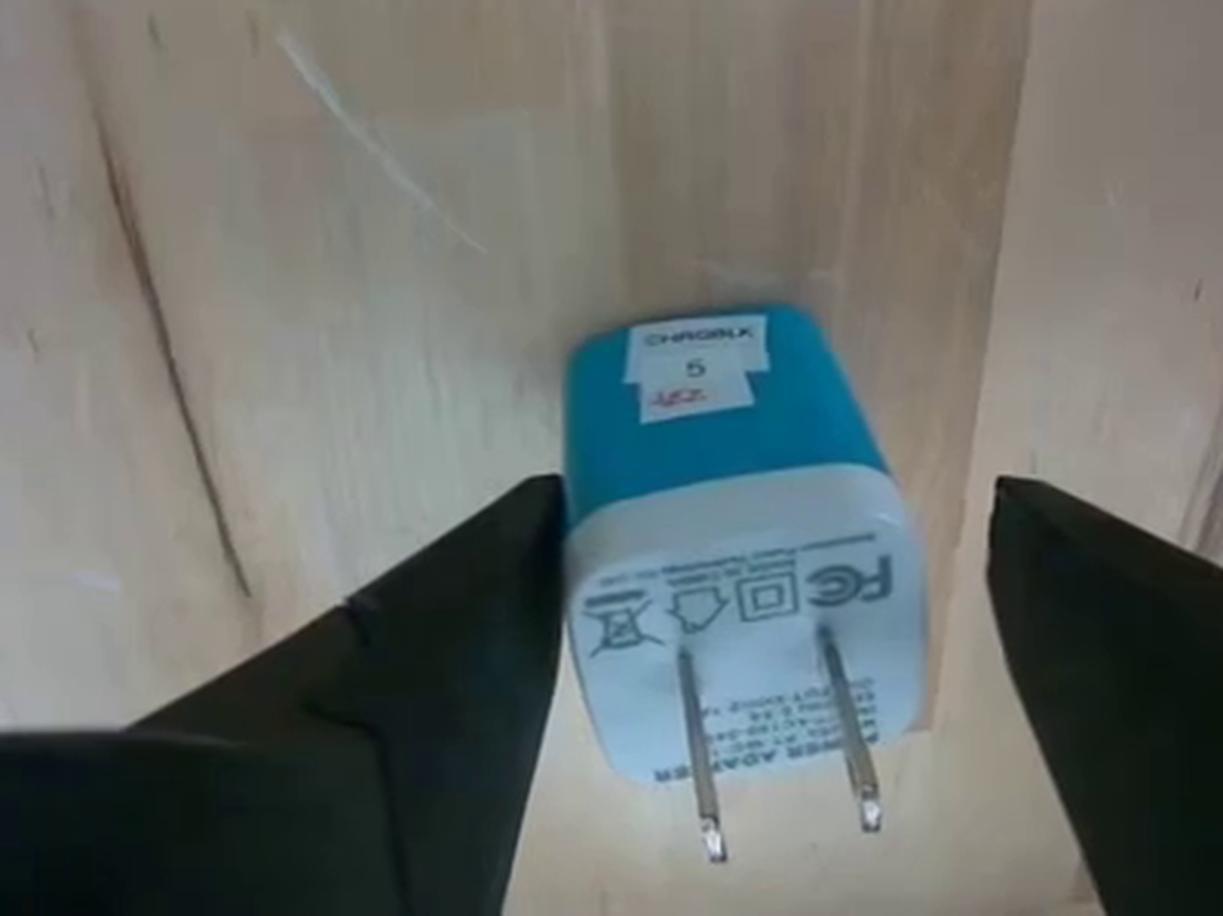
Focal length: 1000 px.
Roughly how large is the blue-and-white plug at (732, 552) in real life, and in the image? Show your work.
Actual size ≈ 4.9 cm
Edges: (668, 317), (791, 766)
Size in pixels = sqrt((791 - 668)^2 + (766 - 317)^2) = 466 px
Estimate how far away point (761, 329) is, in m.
0.113
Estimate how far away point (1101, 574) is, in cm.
8.4
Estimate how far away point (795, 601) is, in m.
0.089
